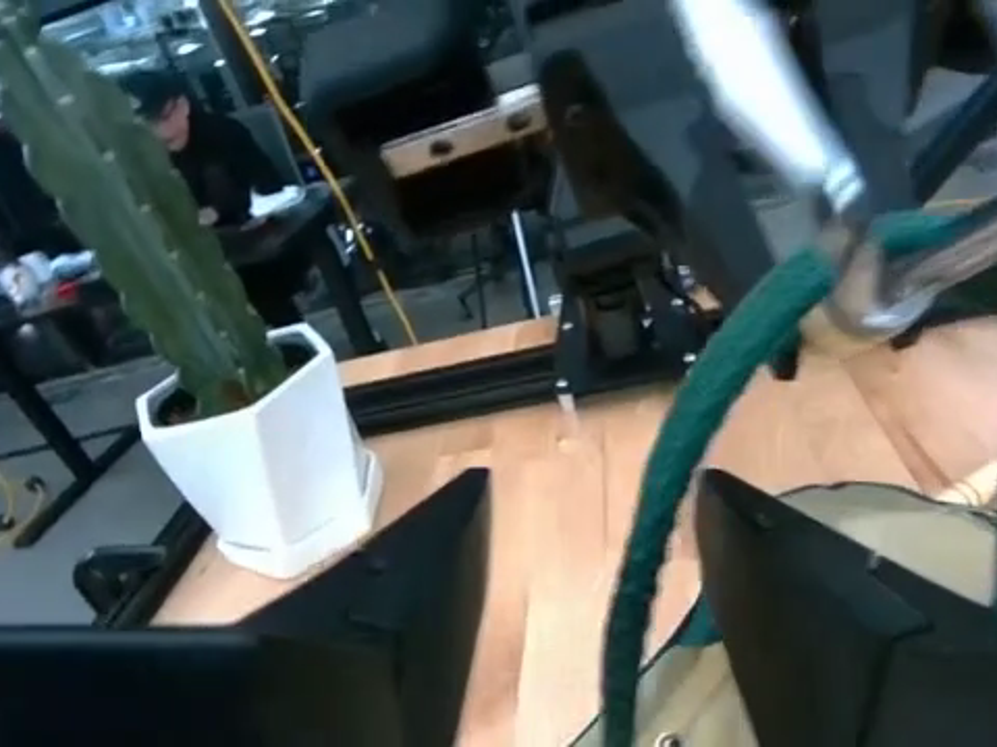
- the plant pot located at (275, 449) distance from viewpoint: 0.443 metres.
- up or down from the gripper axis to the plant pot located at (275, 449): Down.
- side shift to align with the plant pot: Left by 0.179 metres.
